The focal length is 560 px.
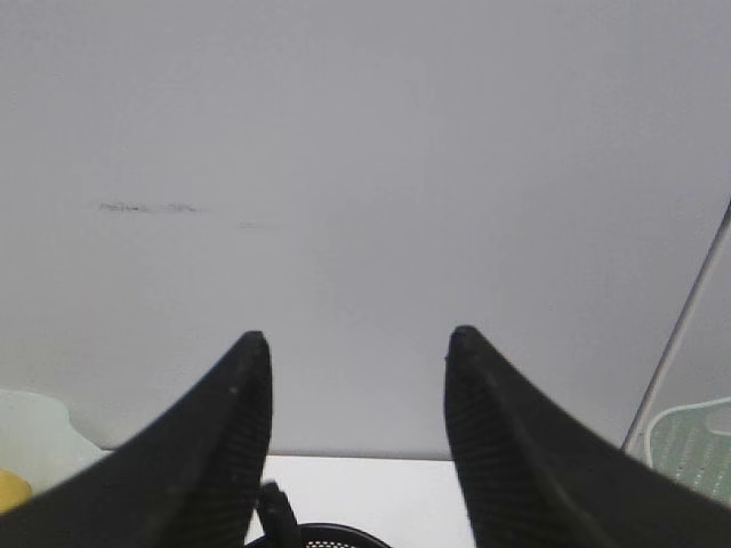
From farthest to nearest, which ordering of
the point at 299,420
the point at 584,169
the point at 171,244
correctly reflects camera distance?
the point at 299,420
the point at 171,244
the point at 584,169

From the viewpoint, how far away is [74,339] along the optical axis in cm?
29.5

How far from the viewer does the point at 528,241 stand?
0.256 metres

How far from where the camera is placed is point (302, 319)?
283 mm

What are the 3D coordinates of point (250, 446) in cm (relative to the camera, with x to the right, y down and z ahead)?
(-2.1, 3.5, 10.0)

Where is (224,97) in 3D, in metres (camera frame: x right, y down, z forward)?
(-0.057, -0.062, 0.225)

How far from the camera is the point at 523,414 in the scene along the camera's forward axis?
8.4cm

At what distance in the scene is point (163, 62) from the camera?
0.219 metres

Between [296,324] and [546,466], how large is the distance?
223 millimetres

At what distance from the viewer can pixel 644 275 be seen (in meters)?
0.266

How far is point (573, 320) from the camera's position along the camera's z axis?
0.280 meters

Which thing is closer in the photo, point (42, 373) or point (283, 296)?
point (283, 296)

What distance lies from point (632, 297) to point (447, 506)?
141 mm

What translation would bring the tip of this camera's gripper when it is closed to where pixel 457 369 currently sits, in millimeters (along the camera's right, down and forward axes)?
(19, -3, -12)

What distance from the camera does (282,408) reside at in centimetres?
31.5

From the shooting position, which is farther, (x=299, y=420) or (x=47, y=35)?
(x=299, y=420)

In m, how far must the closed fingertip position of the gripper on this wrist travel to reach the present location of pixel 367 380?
0.190

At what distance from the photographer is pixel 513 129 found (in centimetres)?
22.9

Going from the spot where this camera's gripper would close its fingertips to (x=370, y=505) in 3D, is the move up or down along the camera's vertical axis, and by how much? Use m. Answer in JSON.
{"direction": "down", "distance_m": 0.104}

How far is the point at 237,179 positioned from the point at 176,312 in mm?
84

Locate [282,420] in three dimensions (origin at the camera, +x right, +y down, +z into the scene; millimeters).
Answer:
(-48, 95, 319)

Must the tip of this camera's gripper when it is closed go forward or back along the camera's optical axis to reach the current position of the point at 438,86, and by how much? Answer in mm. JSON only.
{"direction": "forward", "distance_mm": 98}

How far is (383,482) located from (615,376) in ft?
0.444

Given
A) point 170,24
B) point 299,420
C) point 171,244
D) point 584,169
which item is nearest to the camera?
point 170,24

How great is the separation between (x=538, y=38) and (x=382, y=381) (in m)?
0.186

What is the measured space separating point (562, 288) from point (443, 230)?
67 mm

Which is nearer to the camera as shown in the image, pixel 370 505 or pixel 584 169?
pixel 584 169
